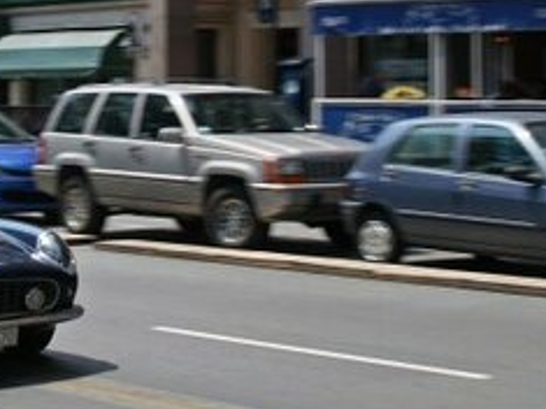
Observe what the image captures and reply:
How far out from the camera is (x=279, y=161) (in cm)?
1630

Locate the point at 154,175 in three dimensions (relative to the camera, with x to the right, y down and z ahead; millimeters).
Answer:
(-1315, -322, 17435)

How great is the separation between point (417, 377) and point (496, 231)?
4783 mm

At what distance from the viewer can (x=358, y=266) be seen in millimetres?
14758

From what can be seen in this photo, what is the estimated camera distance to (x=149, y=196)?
57.5 feet

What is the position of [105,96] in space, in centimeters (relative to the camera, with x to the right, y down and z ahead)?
(-196, -127, 1834)

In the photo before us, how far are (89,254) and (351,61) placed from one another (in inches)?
470

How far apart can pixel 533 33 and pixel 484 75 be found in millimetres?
1192

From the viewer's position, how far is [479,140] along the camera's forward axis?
579 inches

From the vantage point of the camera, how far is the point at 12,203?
19532mm

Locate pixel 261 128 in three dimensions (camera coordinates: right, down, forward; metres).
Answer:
(-0.13, -0.85, 17.62)

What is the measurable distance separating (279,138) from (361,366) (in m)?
7.20

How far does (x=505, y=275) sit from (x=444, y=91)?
30.9 ft

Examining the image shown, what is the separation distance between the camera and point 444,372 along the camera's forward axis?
9.89 m

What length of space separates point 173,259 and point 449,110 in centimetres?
761

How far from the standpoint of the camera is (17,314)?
9.41 meters

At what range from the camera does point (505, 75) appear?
2287 cm

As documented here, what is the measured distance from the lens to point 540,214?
13883 millimetres
